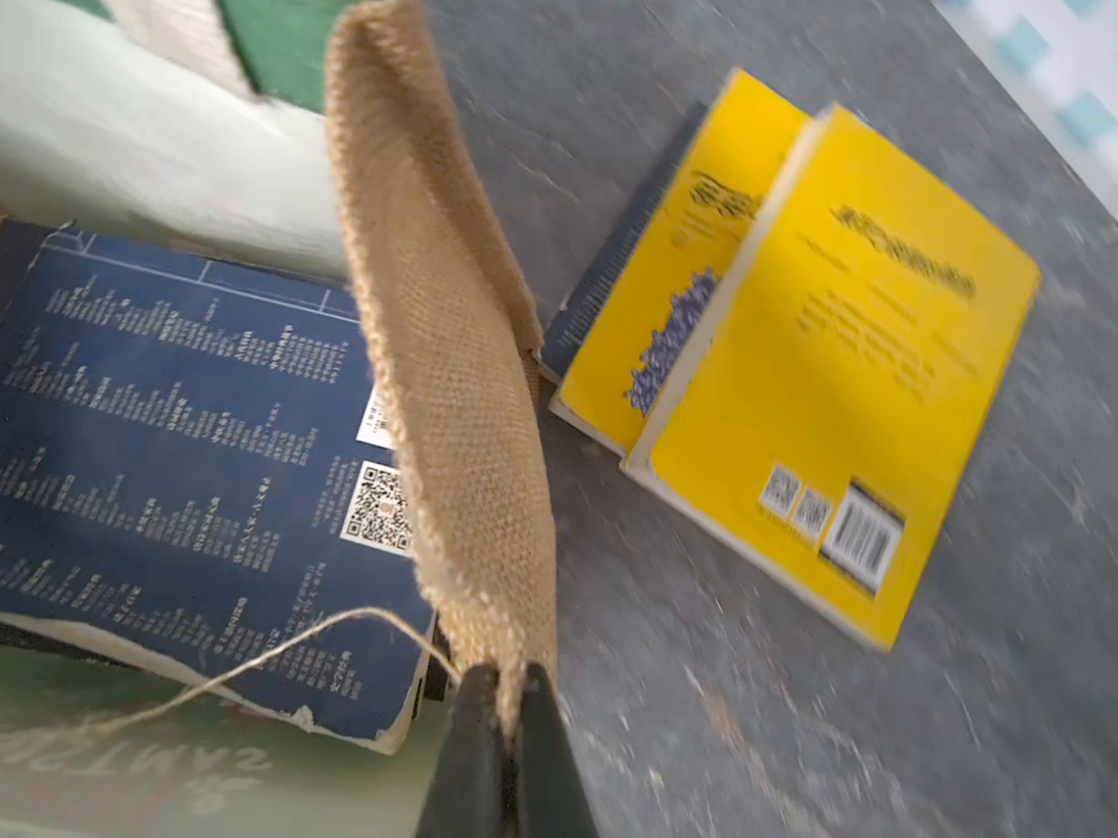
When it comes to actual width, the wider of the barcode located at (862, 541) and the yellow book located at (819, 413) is the yellow book.
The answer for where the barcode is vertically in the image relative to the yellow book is down.
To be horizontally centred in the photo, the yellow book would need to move left.
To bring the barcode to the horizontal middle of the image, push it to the left.
